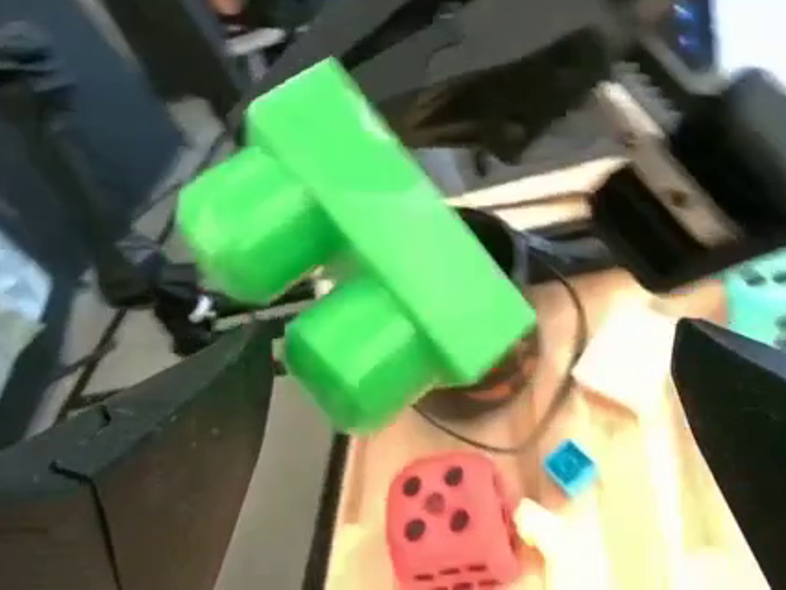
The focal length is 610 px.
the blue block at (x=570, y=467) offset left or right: 10.0 centimeters right
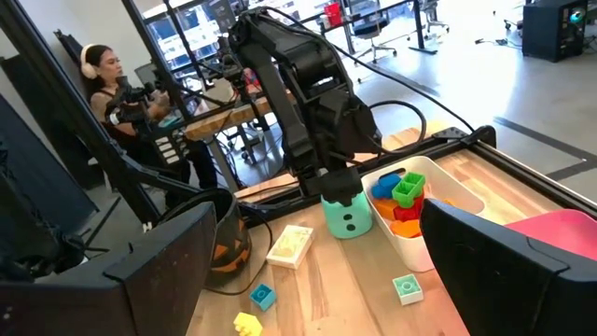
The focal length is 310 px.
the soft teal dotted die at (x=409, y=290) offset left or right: 14.6 centimeters right
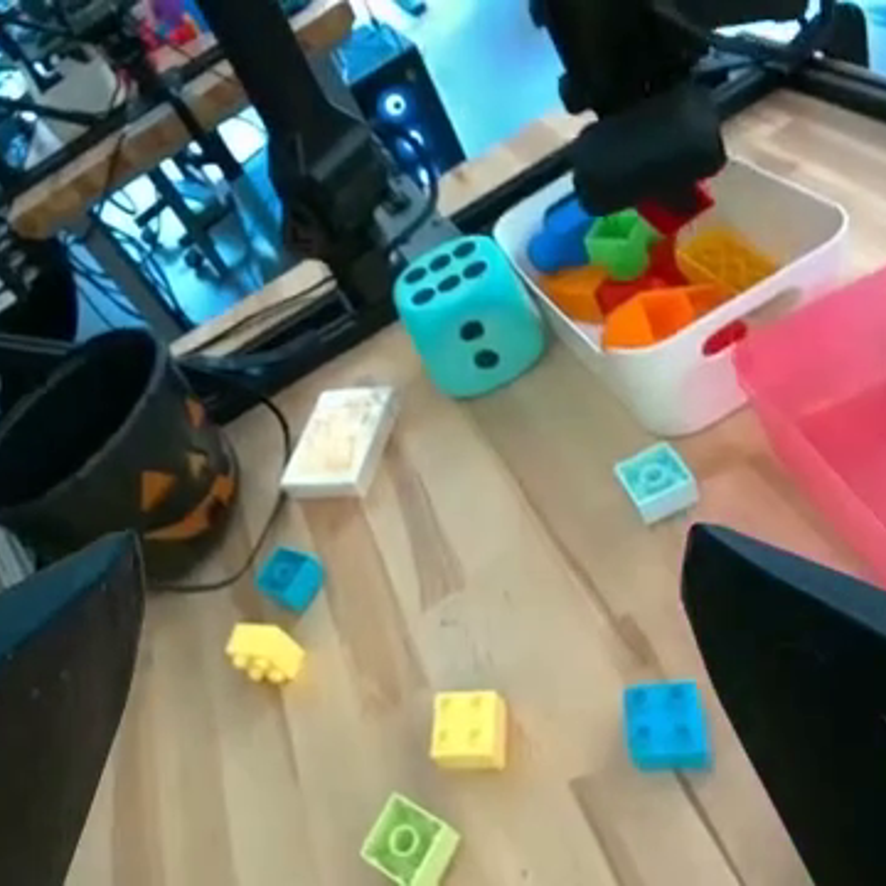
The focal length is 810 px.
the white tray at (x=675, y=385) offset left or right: 16.0 centimeters right
